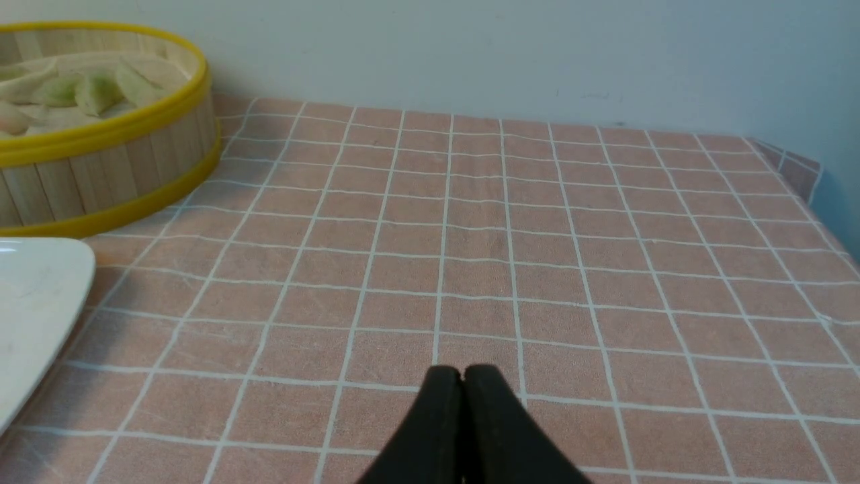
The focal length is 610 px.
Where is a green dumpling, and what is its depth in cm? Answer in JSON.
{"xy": [97, 91], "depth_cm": 48.7}
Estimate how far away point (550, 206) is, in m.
0.477
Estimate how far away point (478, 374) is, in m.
0.110
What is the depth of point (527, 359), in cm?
33.6
